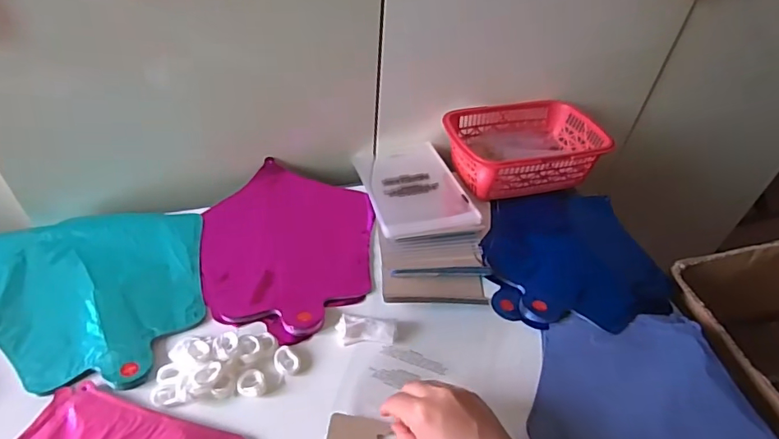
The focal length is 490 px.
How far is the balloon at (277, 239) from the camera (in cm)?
58.0
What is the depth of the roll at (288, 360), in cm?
47.4
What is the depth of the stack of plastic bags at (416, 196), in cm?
66.4
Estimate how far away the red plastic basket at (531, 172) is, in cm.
70.0
